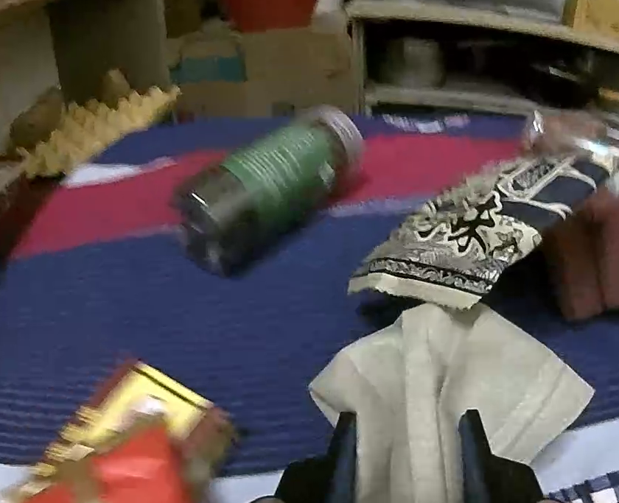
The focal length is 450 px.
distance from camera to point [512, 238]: 15.3 centimetres.
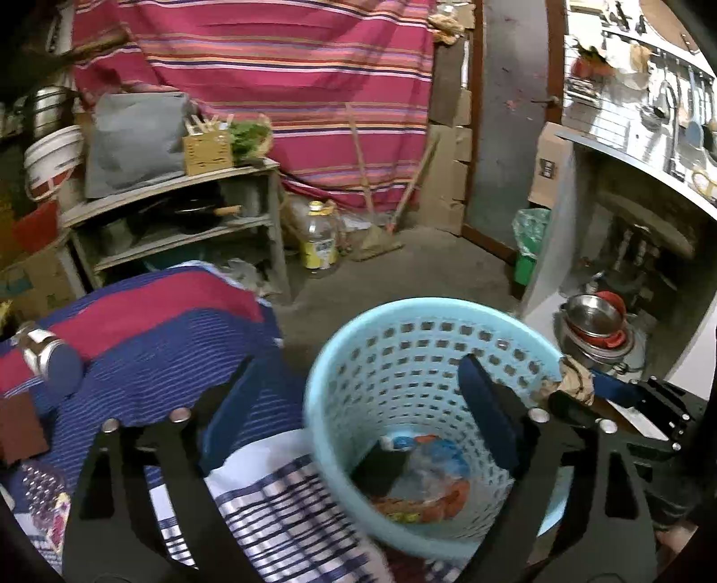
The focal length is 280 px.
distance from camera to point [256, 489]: 12.9 centimetres.
